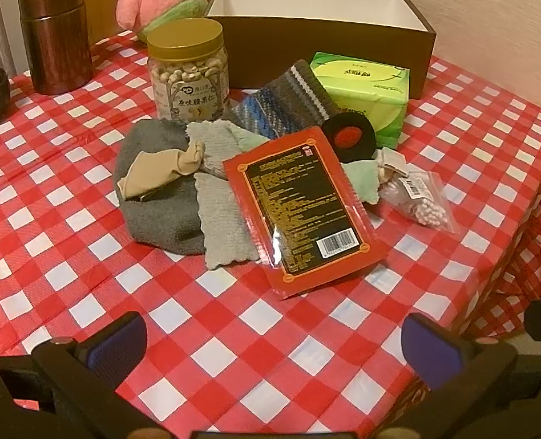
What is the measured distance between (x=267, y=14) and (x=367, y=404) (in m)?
0.724

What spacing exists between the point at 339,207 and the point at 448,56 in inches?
21.32

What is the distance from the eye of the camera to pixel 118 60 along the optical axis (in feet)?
2.310

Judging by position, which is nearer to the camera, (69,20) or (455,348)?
(455,348)

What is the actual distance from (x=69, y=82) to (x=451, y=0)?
702 mm

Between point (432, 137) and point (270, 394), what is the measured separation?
421 mm

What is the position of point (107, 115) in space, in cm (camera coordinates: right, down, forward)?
(-23.6, -15.0, 57.4)

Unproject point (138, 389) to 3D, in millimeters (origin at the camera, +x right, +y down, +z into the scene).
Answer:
(-104, 133, 305)

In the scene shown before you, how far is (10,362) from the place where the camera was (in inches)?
3.19

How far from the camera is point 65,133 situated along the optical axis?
54.4cm

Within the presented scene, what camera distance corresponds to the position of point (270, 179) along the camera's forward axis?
42.1 cm

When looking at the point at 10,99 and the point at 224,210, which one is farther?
the point at 10,99

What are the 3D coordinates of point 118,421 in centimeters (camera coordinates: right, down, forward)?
(-2.6, 3.4, 6.3)

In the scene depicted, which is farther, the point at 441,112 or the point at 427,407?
the point at 441,112

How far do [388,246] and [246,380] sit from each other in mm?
202

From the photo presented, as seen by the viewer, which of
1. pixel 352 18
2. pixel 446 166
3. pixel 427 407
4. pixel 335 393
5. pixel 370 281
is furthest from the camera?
pixel 352 18

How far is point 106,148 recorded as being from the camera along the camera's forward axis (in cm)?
52.2

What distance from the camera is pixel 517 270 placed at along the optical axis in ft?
2.835

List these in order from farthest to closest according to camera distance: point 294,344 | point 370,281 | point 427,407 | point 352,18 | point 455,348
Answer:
point 352,18 > point 370,281 > point 294,344 > point 455,348 > point 427,407

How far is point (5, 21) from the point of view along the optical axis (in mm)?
1173

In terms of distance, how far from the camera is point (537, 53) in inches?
23.96

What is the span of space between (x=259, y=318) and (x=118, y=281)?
136 millimetres

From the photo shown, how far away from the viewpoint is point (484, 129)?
58.5 centimetres
